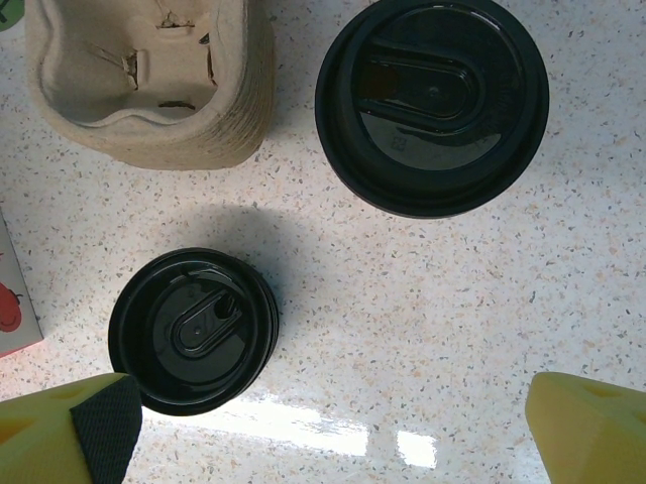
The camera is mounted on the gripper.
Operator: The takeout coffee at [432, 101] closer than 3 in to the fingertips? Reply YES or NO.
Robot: NO
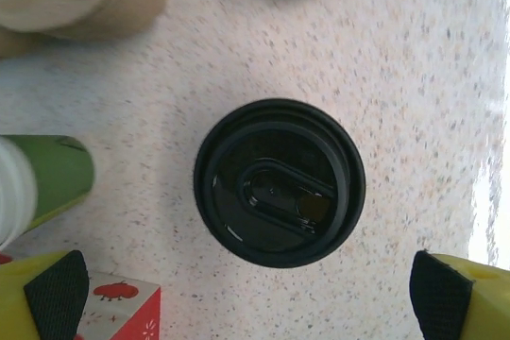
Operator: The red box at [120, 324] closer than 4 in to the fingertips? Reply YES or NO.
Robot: NO
